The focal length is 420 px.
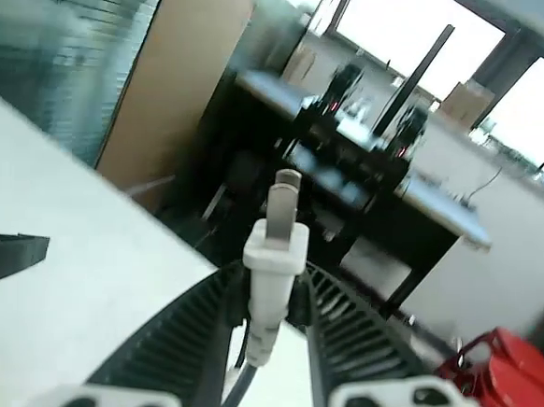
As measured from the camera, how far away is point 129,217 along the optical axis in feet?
1.723

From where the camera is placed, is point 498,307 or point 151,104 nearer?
point 151,104

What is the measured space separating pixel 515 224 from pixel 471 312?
476mm

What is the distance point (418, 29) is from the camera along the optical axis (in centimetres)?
194.1

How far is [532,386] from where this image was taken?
1423 millimetres

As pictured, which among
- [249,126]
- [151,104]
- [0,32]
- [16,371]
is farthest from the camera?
[249,126]

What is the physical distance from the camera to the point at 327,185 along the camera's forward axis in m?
1.346

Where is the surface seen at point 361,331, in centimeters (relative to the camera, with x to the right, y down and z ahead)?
(2.1, 3.0, 9.9)

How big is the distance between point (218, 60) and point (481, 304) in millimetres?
1693

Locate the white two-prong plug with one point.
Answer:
(275,245)

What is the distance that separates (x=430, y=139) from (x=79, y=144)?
1607mm

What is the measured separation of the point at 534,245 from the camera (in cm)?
194.4

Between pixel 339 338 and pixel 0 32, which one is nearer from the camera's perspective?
pixel 339 338

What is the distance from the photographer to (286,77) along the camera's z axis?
1912 mm

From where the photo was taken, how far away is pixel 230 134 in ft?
5.498

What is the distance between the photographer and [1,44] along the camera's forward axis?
2.174ft

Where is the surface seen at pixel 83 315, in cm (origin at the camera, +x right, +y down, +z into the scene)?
(-16.5, 9.8, 37.6)

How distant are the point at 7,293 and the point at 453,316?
214.0 cm
